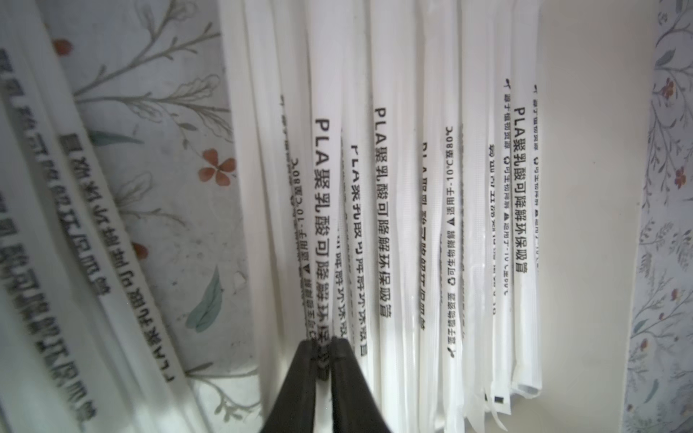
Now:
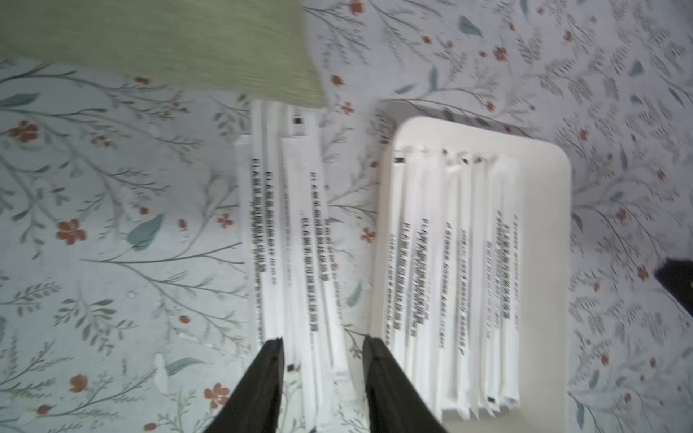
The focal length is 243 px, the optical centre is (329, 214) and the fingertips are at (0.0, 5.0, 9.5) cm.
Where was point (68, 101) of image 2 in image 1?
out of view
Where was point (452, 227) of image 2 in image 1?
[433, 125]
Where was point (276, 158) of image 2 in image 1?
out of view
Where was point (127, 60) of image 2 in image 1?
out of view
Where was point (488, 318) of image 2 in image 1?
[494, 283]
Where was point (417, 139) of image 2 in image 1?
out of view
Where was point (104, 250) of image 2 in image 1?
out of view
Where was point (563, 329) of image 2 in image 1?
[628, 275]
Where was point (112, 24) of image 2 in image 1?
out of view
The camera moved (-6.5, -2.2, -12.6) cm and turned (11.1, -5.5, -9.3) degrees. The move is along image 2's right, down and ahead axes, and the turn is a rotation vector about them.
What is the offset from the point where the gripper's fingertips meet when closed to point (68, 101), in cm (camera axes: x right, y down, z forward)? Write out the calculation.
Same point in image 1: out of view, so can't triangulate
Depth ≈ 18.0 cm
Right of the camera ≈ -19.4 cm
Down from the camera ≈ -7.9 cm
Offset = (right, down, depth) - fingertips = (-19.4, -7.9, 18.0) - (0.0, 5.0, 9.5) = (-19.4, -12.9, 8.5) cm
Would the fingertips close on that exact spot? no
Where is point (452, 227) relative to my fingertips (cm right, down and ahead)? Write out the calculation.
Same point in image 1: (433, 125)
Lens distortion: small
Corrected for the turn = (433, 125) rotated by (-11.1, 5.5, 9.3) degrees = (466, 192)
Disparity in y = 192 - 227 = -35 px
Pixels from centre = 192 - 214 = -22 px
Depth = (focal length × move down - pixels from centre × move ahead) / disparity = (243 × (-2.2) - (-22) × (-12.6)) / (-35) = (-534.6 - 277.2) / (-35) = -811.8 / (-35) = 23.2 cm
Right of the camera = (x - centre x) × depth / focal length = (452 - 329) × 23.2 / 243 = 11.7 cm
Down from the camera = (y - centre y) × depth / focal length = (227 - 214) × 23.2 / 243 = 1.2 cm
Offset = (right, down, depth) - fingertips = (11.7, 1.2, 23.2) - (0.0, 5.0, 9.5) = (11.7, -3.8, 13.7) cm
Would the fingertips close on that exact spot? no
